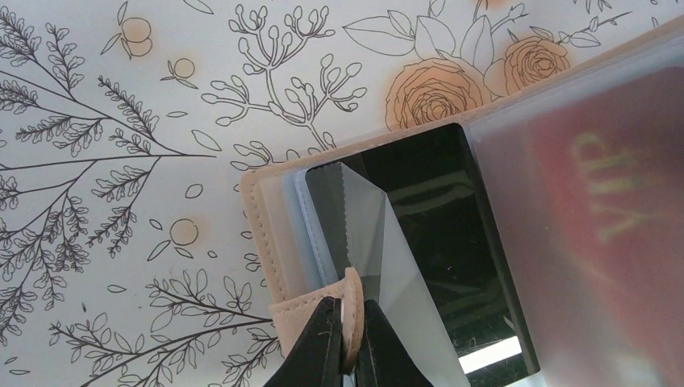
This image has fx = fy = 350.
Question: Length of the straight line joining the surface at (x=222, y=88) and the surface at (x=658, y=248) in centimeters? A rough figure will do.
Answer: 16 cm.

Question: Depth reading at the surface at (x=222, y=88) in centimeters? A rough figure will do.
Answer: 12 cm.

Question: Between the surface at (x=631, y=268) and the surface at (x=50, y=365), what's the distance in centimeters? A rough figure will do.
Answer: 20 cm.

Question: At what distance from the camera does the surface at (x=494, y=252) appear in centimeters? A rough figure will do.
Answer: 11 cm.

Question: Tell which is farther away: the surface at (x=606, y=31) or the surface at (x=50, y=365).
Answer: The surface at (x=606, y=31).

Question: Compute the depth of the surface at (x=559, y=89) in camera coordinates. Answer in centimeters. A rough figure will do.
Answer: 13 cm.

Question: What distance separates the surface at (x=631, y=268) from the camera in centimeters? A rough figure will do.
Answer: 12 cm.

